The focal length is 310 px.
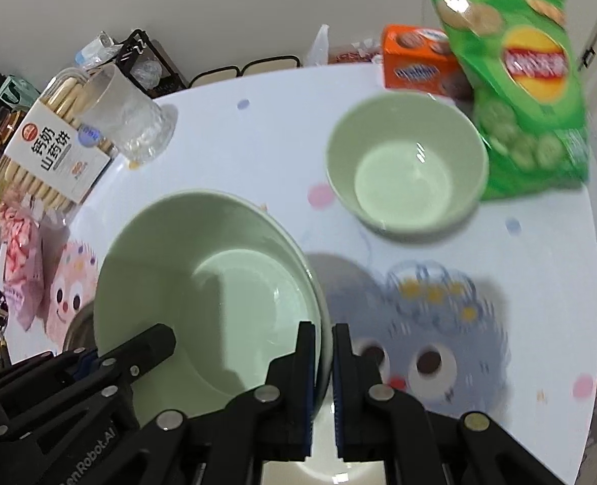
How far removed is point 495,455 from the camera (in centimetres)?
4.6

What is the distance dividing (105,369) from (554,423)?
0.311 meters

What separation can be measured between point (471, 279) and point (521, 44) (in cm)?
18.6

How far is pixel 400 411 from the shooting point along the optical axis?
0.066m

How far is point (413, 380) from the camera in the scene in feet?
0.670

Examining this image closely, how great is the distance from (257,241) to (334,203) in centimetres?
12.3

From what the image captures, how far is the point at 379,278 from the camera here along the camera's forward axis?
0.232 metres

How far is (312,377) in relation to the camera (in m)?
0.090

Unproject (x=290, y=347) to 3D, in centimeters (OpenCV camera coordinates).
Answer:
(-0.5, 5.2, 14.7)

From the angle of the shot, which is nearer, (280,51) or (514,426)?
(514,426)

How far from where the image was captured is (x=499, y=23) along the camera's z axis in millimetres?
144

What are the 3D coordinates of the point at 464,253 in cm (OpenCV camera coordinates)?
(12.9, 0.8, 21.8)

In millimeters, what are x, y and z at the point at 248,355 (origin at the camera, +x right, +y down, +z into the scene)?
(-27, 58, 153)

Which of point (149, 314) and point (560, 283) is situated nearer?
point (149, 314)

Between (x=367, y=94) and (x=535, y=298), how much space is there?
9.57 inches

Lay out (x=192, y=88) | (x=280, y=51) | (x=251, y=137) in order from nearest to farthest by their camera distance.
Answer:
(x=251, y=137) < (x=192, y=88) < (x=280, y=51)

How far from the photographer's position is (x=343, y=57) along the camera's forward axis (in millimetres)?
862

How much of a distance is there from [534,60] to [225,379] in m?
0.294

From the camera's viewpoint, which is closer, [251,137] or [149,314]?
[149,314]

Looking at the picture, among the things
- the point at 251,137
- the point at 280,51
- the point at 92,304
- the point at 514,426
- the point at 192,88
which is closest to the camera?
the point at 514,426

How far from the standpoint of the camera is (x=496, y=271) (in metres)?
0.207

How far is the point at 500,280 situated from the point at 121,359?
0.830 ft

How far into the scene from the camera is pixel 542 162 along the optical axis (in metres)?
0.171
